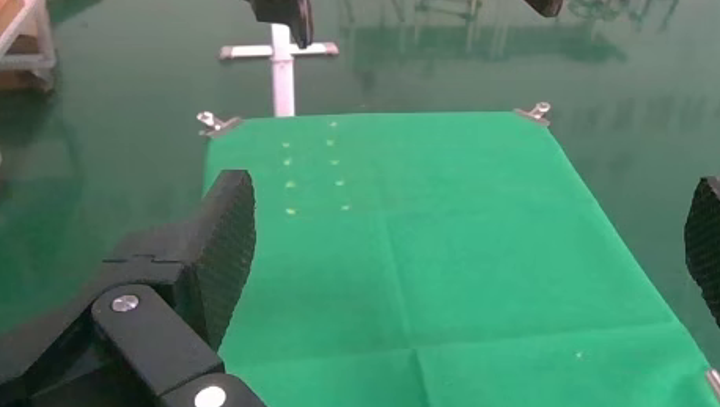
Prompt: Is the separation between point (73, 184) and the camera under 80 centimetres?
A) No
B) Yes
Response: A)

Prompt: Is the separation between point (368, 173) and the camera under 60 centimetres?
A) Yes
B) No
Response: B)

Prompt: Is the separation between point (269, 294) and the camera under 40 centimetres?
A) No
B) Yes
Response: A)

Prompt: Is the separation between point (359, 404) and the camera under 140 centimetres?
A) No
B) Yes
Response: B)

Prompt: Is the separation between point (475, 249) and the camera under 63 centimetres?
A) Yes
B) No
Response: B)

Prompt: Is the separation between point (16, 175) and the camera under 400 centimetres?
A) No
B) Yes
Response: B)

